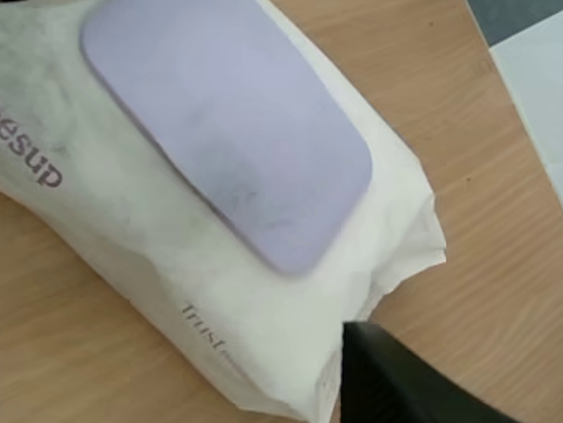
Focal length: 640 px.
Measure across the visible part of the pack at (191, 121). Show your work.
Actual size: about 11.4 cm
Opposite edges: (76, 250), (286, 16)
Size in the image = sqrt((286 - 76)^2 + (250 - 16)^2) = 314 px
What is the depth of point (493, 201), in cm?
35.7
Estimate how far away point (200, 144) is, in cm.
20.4
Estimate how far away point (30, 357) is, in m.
0.239
